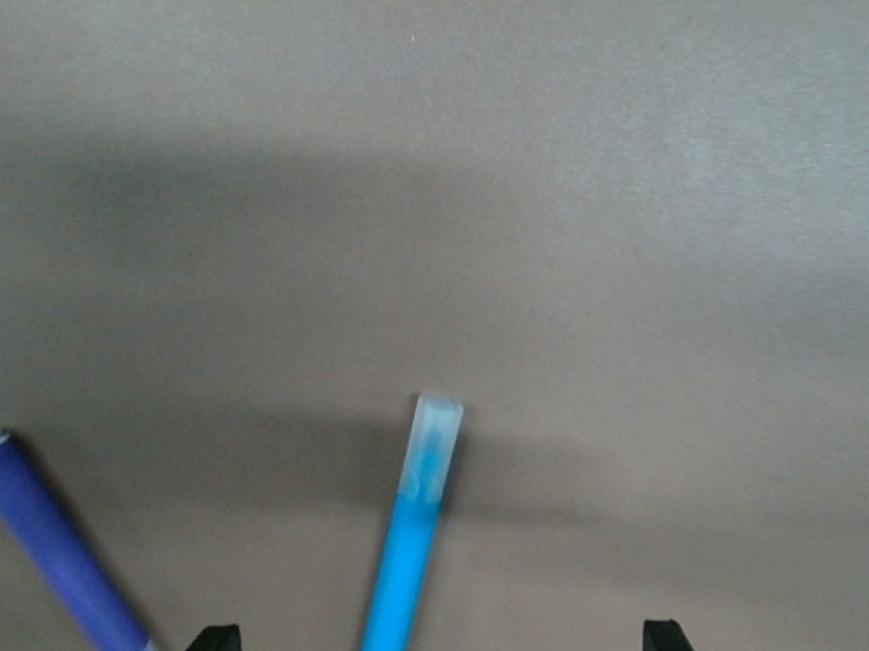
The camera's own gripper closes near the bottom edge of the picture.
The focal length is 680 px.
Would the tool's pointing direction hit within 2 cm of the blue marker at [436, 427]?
no
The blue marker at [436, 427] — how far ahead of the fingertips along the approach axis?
7.1 cm in the pointing direction.
